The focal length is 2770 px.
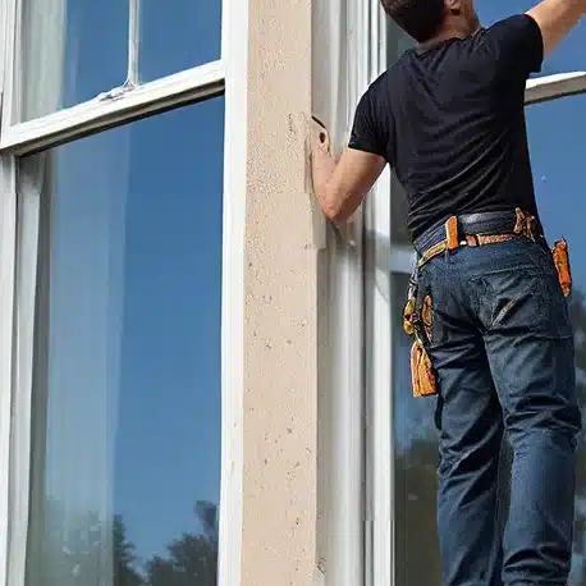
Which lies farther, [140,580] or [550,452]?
[140,580]

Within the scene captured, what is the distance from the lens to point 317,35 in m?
7.37

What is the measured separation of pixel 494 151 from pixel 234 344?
107 centimetres

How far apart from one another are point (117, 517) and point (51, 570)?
0.88 ft

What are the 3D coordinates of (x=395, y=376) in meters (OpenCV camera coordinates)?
(0.27, 0.22, 7.21)

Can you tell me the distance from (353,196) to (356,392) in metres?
0.51

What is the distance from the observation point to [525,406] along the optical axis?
6.42 m

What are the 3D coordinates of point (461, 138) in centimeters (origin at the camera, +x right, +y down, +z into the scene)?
(40, -37, 665)

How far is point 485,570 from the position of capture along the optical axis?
252 inches

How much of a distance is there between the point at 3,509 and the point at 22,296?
0.63 meters

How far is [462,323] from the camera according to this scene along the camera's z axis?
21.6ft

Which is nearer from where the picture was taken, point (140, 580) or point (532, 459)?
point (532, 459)

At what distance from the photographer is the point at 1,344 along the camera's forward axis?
316 inches

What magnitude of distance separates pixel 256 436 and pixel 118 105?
1214 millimetres

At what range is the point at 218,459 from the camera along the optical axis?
24.8ft

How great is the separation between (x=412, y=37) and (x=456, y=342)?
3.21 feet

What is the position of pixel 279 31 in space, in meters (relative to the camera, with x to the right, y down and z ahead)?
(-0.04, -0.70, 7.42)

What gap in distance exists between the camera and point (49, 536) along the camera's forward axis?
26.1 feet

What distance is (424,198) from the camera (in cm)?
673

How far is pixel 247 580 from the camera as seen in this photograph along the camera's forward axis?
715 centimetres

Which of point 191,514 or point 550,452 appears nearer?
point 550,452
